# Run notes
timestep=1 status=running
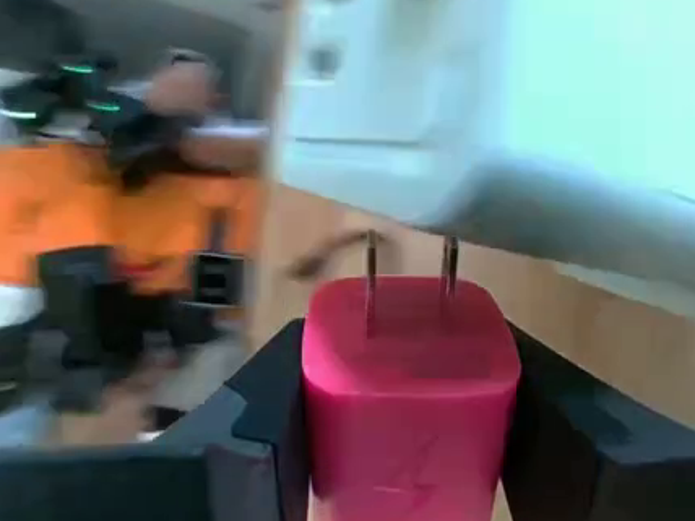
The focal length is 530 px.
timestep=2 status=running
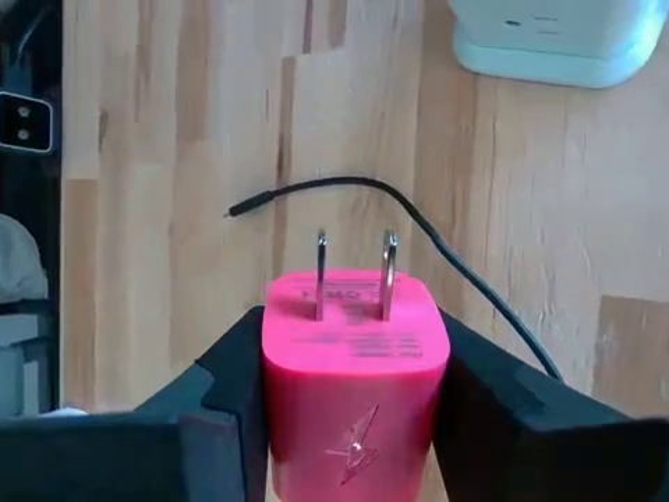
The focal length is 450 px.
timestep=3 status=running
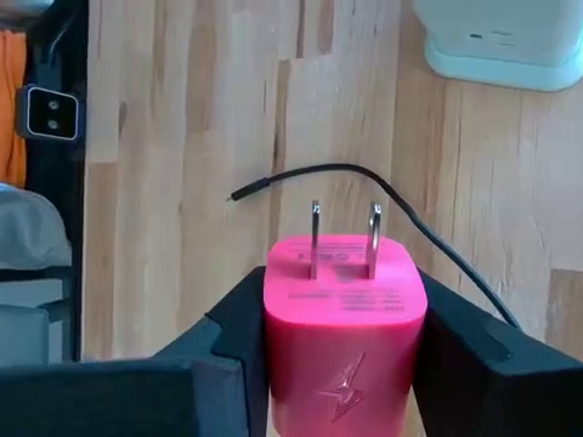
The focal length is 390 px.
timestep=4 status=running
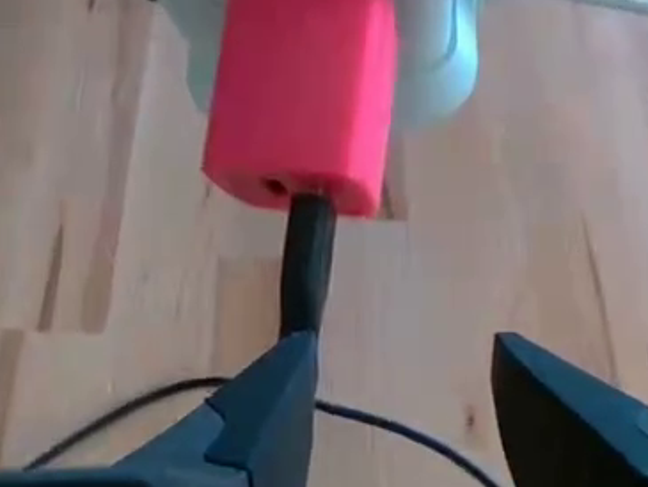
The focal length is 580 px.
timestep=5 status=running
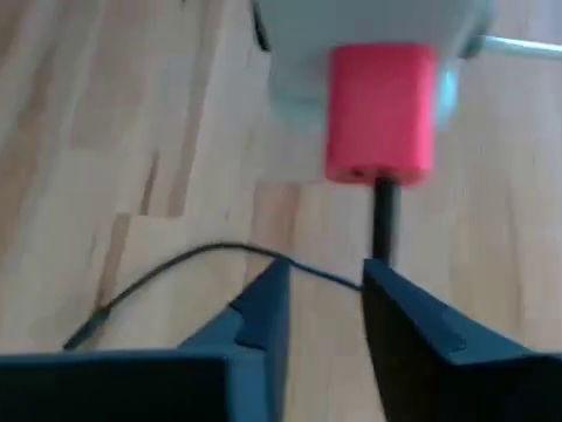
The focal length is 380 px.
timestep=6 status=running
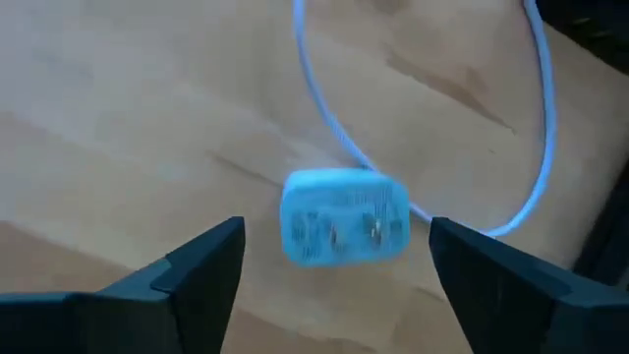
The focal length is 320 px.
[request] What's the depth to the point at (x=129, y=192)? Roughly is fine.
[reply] about 6 inches
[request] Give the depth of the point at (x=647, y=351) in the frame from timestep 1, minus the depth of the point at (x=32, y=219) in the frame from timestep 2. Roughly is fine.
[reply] -17 inches
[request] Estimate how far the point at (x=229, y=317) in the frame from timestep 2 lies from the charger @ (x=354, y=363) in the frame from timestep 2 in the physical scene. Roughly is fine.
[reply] about 9 inches
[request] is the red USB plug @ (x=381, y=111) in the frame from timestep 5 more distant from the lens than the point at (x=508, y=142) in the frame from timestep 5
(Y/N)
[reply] N
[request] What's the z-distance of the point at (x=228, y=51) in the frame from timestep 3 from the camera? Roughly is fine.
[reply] about 12 inches
